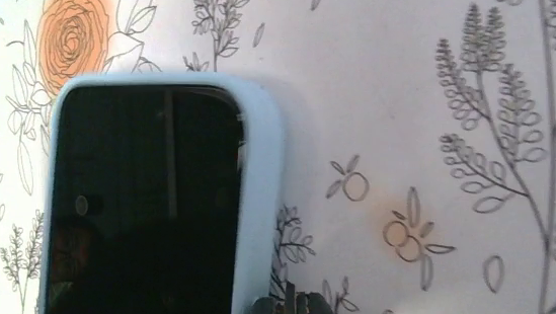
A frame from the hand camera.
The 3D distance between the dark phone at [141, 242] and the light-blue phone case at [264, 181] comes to 3.7 cm.
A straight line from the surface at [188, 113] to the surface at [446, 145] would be 5.7 cm long.
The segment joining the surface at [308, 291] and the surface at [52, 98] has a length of 11.3 cm.
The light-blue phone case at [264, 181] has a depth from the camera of 9.8 cm.
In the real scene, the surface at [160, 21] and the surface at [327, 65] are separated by 5.5 cm, point to point.
